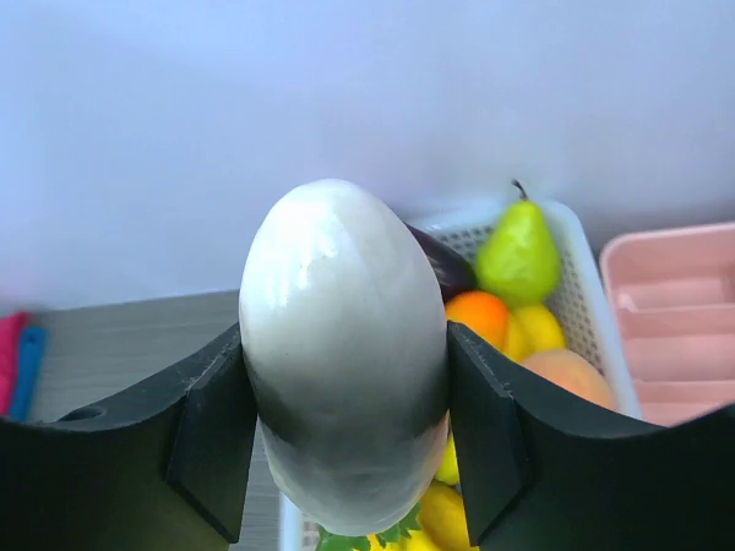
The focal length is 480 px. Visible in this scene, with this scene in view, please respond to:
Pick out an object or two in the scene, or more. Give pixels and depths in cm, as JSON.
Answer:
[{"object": "green pear", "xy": [517, 255], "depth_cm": 39.8}]

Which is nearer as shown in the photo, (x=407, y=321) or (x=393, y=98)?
(x=407, y=321)

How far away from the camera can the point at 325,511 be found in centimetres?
12.9

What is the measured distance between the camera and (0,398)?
622mm

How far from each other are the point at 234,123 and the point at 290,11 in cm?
10.7

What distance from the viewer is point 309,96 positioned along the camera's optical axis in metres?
0.34

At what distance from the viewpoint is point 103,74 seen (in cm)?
33.2

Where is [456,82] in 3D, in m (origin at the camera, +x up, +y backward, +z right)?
(0.131, -0.324, 0.060)

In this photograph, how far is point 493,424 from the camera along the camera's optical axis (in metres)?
0.09

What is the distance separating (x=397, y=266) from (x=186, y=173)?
1.200ft

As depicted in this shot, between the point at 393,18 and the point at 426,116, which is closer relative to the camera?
the point at 393,18

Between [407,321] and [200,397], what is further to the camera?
[407,321]

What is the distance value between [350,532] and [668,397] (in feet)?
1.24

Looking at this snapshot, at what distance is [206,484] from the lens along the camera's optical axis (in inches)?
3.50

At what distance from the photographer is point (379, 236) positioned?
10.8 centimetres

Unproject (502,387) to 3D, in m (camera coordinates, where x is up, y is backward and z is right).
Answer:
(-0.022, -0.093, 0.026)

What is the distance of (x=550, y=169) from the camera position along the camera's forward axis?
0.39 metres

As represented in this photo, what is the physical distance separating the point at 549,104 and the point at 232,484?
32.5 cm
